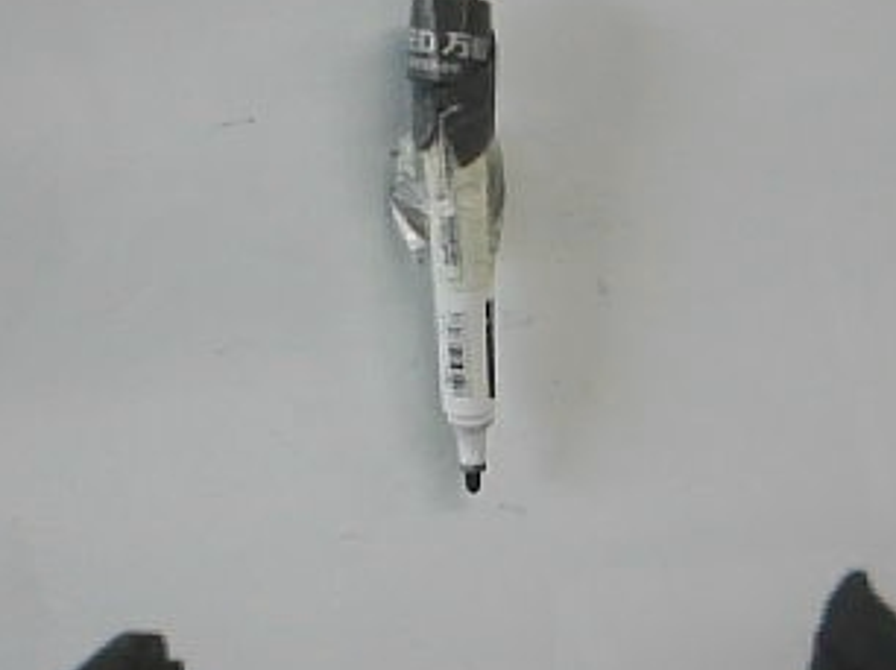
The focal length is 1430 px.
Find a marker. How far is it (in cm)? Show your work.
Position in the image: (449, 165)
Opposite edges: (402, 234), (499, 234)
Apparent span = 499 - 402 = 97 px
Real span ≈ 2.4 cm
Depth = focal length * real span / apparent span = 1430 * 2.4 / 97 = 35.4 cm
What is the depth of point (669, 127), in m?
0.37
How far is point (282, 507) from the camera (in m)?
0.40
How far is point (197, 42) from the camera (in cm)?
35.2
